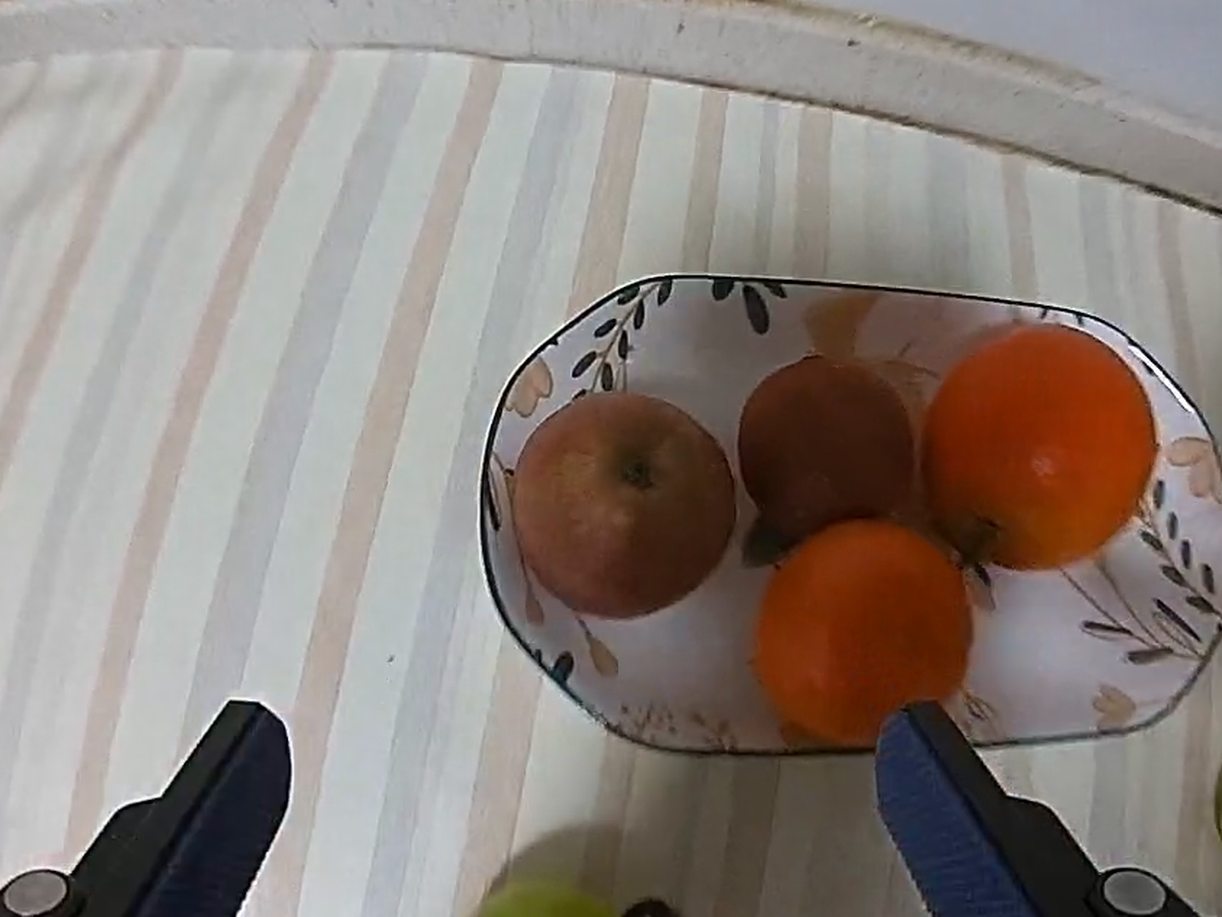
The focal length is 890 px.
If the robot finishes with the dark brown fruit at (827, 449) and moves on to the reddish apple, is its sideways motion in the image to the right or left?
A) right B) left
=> B) left
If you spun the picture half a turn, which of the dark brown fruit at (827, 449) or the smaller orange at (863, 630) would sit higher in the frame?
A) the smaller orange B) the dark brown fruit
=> A) the smaller orange
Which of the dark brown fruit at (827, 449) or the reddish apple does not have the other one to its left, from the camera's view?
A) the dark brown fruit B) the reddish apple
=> B) the reddish apple
